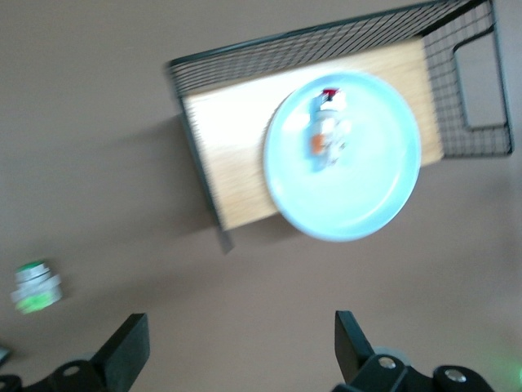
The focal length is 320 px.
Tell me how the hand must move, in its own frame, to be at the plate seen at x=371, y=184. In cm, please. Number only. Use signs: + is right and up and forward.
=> 14.0, 6.0, 22.4
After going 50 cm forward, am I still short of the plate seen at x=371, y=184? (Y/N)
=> N
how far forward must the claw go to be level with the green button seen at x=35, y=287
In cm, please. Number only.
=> 26.7
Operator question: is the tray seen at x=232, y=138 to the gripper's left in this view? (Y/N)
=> Y
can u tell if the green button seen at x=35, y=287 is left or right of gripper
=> left
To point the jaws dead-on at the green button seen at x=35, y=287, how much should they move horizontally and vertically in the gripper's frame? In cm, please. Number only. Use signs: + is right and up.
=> -30.9, -8.5
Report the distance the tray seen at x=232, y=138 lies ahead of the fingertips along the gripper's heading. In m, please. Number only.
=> 0.190
